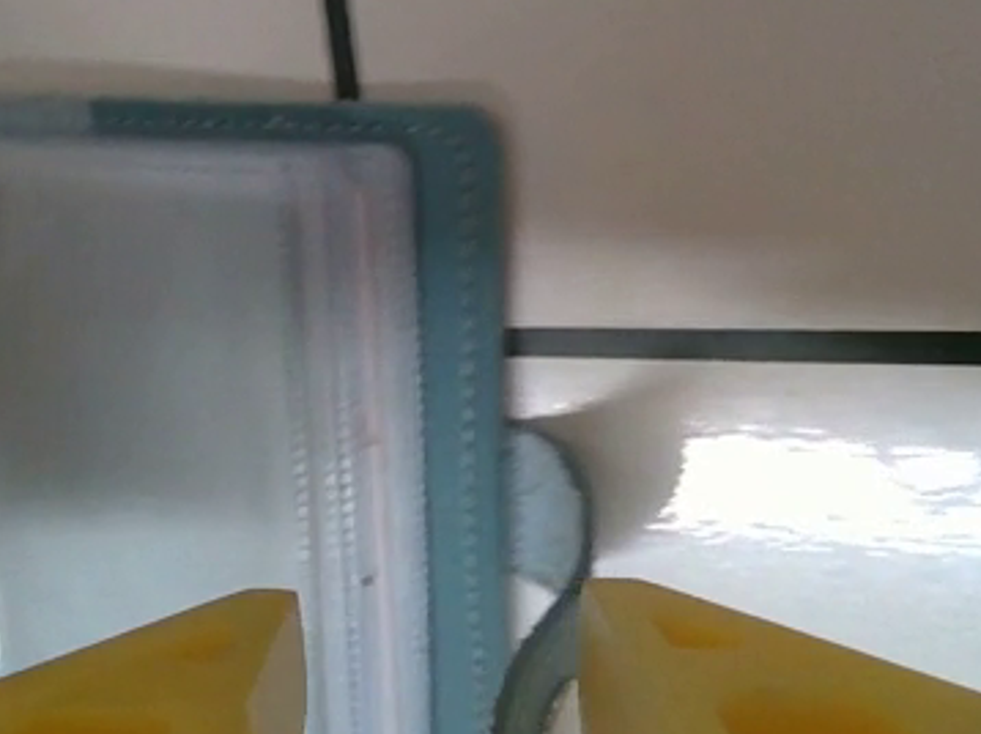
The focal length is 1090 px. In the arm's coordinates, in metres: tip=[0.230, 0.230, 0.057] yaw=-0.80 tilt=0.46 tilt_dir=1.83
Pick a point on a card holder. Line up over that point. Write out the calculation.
Card holder: pixel (182, 343)
Where the gripper would land: (584, 432)
Offset right in the image ≈ -0.056 m
Offset up in the image ≈ 0.007 m
Image right, in the arm's axes = (cos(yaw), sin(yaw)) = (cos(-0.80), sin(-0.80)) = (0.697, -0.717)
Image up, in the arm's axes = (-sin(yaw), cos(yaw)) = (0.717, 0.697)
Move = offset right × image right + offset up × image up = -0.056 × (0.697, -0.717) + 0.007 × (0.717, 0.697) = (-0.034, 0.045) m
New position = tip + move = (0.230, 0.230) + (-0.034, 0.045) = (0.196, 0.275) m
Length of the move = √((-0.034)² + 0.045²) = 0.056 m
Lined up before moving (within 0.02 m)? 0.056 ≥ 0.02, so no
